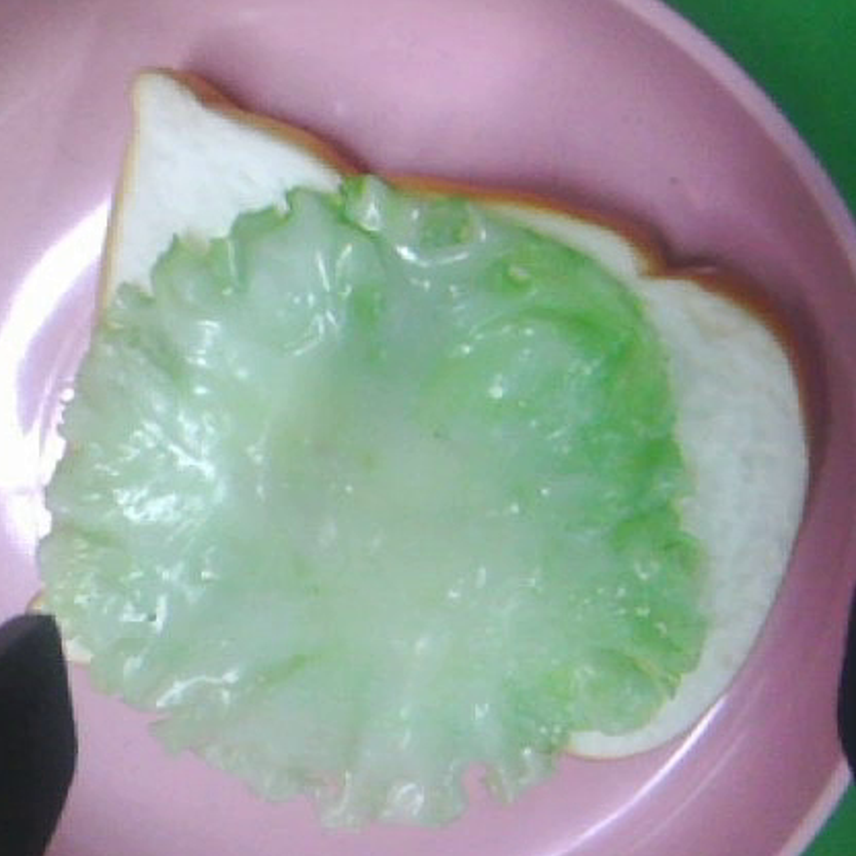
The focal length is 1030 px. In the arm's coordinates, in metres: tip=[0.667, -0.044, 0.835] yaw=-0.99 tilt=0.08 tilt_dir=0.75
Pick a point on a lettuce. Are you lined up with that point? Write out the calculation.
Lettuce: at (375, 521)
Going straight down, the gripper lands at: (434, 489)
Error right in the image ≈ -0.010 m
Error up in the image ≈ -0.006 m
Image right, in the arm's axes = (cos(yaw), sin(yaw)) = (cos(-0.99), sin(-0.99)) = (0.549, -0.836)
Image up, in the arm's axes = (-sin(yaw), cos(yaw)) = (0.836, 0.549)
Move = error right × image right + error up × image up = -0.010 × (0.549, -0.836) + (-0.006) × (0.836, 0.549) = (-0.011, 0.005) m
Goal = tip + move = (0.667, -0.044) + (-0.011, 0.005) = (0.656, -0.039) m
Distance to move = √((-0.011)² + 0.005²) = 0.012 m
Lined up (within 0.02 m)? 0.012 < 0.02, so yes
